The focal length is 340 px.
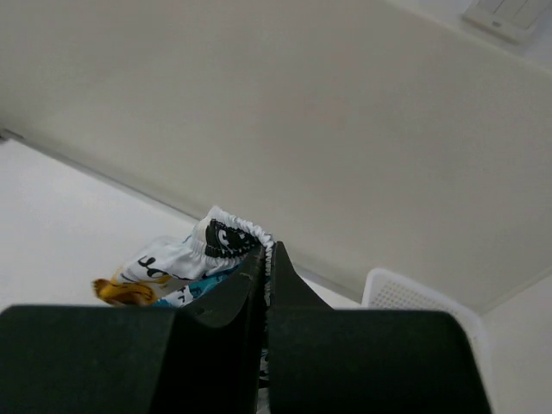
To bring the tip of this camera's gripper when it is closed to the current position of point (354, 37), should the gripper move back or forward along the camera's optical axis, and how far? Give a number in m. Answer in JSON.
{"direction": "forward", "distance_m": 0.282}

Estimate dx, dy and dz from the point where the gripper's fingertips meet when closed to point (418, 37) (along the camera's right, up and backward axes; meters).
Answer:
(0.171, 0.223, -0.260)

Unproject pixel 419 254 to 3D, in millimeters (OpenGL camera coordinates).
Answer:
(262, -95, -650)

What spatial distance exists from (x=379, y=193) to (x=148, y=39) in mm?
447

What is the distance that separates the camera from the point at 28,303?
0.567 m

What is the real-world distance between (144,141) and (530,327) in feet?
2.599

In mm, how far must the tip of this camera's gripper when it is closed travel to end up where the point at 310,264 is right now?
638

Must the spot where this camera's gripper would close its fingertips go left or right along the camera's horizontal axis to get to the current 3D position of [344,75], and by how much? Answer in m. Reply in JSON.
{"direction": "right", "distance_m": 0.090}

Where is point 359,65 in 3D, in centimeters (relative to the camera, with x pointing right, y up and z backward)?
(10.1, 18.6, -45.2)

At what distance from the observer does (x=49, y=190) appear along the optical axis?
0.722 m

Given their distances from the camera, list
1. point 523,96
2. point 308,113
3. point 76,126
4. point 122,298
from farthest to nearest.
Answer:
point 76,126
point 308,113
point 523,96
point 122,298

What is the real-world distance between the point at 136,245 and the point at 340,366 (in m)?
0.736

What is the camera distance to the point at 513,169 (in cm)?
48.1

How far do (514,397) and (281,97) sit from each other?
24.36 inches

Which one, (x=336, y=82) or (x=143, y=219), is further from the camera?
(x=143, y=219)

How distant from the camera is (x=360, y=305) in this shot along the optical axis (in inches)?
29.65

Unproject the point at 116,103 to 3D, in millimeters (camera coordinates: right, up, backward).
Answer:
(-314, 189, -632)

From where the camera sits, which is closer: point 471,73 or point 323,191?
point 471,73

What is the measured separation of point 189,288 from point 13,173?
783 mm

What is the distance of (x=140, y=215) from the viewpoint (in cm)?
74.7

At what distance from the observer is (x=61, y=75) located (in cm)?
62.9

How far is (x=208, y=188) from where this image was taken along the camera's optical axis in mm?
711

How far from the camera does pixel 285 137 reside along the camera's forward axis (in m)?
0.564

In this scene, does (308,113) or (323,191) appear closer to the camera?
(308,113)

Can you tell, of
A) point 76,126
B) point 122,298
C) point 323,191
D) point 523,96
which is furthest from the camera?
point 76,126

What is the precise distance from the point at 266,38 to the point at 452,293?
0.605m

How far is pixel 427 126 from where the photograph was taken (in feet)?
1.567
